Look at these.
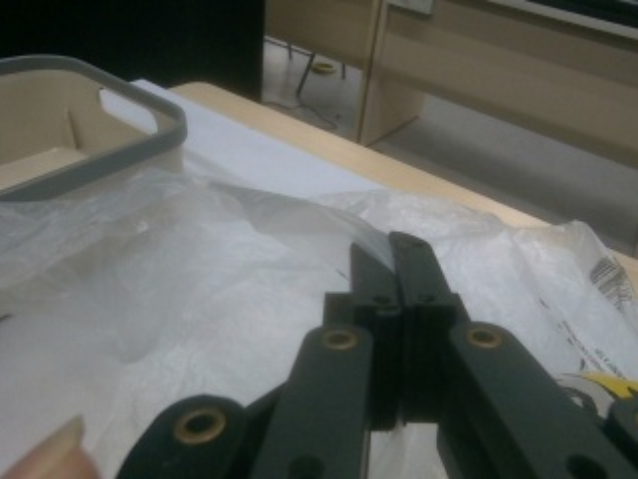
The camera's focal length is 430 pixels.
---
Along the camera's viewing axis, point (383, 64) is 67.1 inches out.
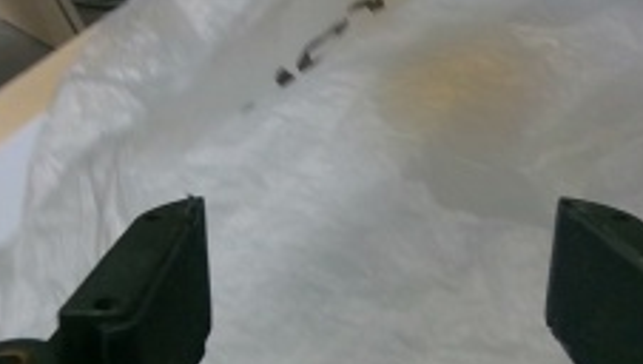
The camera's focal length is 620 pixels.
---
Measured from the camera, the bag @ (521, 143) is 11.1 inches away.
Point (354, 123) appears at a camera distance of 12.2 inches.
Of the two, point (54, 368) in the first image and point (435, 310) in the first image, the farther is point (54, 368) in the first image.
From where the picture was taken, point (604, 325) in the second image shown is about 3.4 inches away.
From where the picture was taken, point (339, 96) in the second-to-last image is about 96.7 inches away.
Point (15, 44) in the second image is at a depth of 78.0 inches.
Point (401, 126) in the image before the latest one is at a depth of 86.6 inches.
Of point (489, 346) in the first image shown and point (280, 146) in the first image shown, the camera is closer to point (489, 346) in the first image shown.
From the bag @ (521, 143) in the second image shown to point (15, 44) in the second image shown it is 80.7 inches.
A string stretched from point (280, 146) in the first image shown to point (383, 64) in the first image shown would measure 54.0 inches.
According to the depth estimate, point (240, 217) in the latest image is 11.6 inches from the camera.
